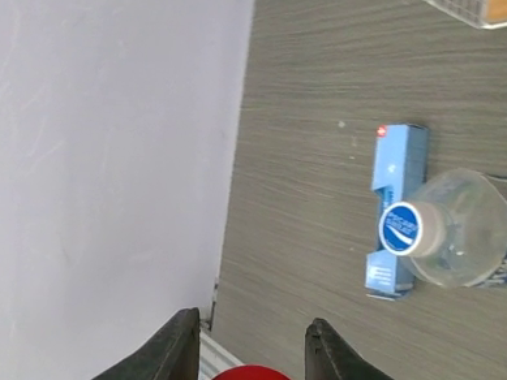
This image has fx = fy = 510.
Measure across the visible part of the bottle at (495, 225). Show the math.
Physical size: about 6.6 cm
Opposite edges: (495, 176), (495, 286)
Apparent size = 286 - 176 = 110 px
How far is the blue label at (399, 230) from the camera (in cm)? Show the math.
Physical size: about 2.6 cm
Opposite edges: (399, 203), (399, 251)
Apparent size = 251 - 203 = 48 px
Distance = focal length * physical size / apparent size = 510 * 2.6 / 48 = 27.6 cm
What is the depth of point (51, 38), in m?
0.648
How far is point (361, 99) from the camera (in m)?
0.558
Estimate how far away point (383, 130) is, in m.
0.491
